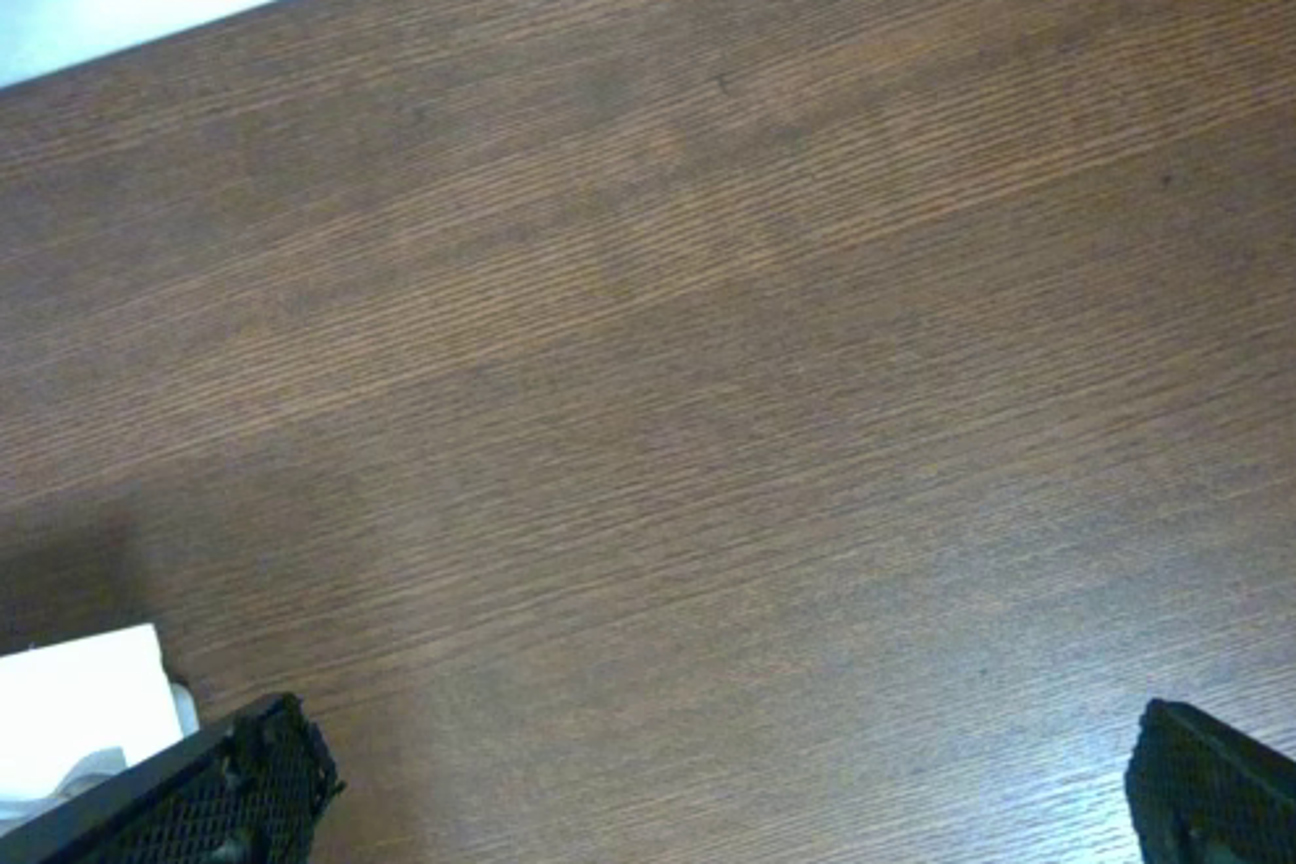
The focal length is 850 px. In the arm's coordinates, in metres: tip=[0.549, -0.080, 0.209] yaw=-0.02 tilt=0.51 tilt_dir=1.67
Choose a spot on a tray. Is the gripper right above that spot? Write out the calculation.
Tray: at (22, 721)
Spot straight below the gripper: (762, 575)
Error right in the image ≈ -0.231 m
Error up in the image ≈ -0.044 m
Image right, in the arm's axes = (cos(yaw), sin(yaw)) = (cos(-0.02), sin(-0.02)) = (1.000, -0.020)
Image up, in the arm's axes = (-sin(yaw), cos(yaw)) = (0.020, 1.000)
Move = error right * image right + error up * image up = -0.231 * (1.000, -0.020) + (-0.044) * (0.020, 1.000) = (-0.232, -0.039) m
New position = tip + move = (0.549, -0.080) + (-0.232, -0.039) = (0.317, -0.119) m
Length of the move = sqrt((-0.232)^2 + (-0.039)^2) = 0.235 m
Lined up (within 0.02 m)? 0.235 >= 0.02, so no
